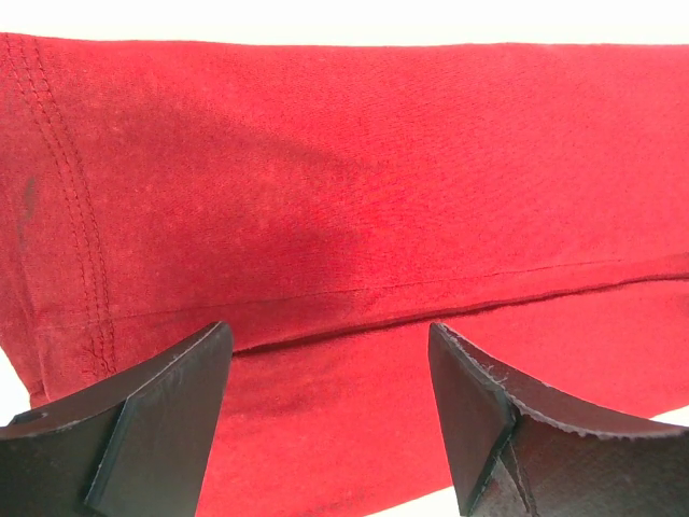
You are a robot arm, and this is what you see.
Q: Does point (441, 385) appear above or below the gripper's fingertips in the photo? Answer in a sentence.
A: Point (441, 385) appears below the gripper's fingertips in the photo.
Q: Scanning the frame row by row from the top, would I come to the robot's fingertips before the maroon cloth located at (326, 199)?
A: No.
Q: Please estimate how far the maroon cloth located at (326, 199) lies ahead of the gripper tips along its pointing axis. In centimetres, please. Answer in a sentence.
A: Moving straight along its axis, the tool tip reaches the level of the maroon cloth located at (326, 199) after 5.3 centimetres.
